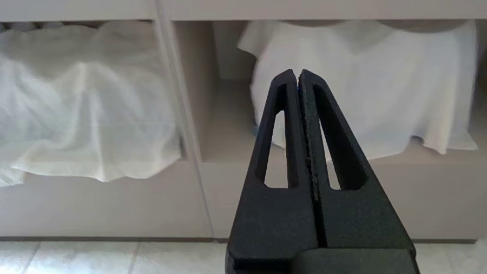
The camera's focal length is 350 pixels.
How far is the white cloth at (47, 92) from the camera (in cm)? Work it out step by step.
Real span ~ 37.8 cm
Edge pixels: (43, 30), (53, 175)
Span in the image = sqrt((53 - 43)**2 + (175 - 30)**2) = 145 px
Depth = focal length * real span / span in the image = 350 * 37.8 / 145 = 91.2 cm
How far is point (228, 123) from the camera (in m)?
0.958
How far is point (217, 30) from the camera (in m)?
1.001
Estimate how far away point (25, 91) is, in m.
0.845
